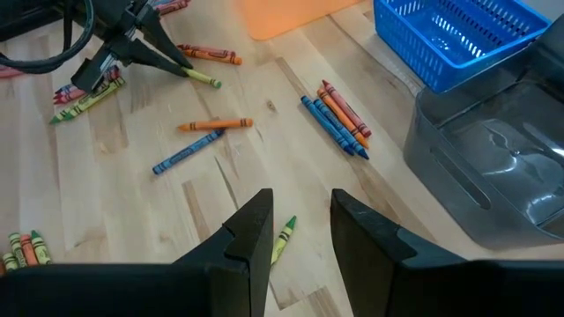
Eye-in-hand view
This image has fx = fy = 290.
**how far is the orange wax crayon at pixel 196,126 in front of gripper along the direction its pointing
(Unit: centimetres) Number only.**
22.9

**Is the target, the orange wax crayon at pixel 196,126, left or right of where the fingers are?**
left

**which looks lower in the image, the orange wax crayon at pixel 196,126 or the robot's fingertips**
the robot's fingertips

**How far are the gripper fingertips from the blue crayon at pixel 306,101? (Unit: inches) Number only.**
9.2

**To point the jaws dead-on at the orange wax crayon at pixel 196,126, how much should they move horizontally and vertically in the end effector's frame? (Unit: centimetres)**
left: 10.9 / down: 2.9

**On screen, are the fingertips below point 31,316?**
no

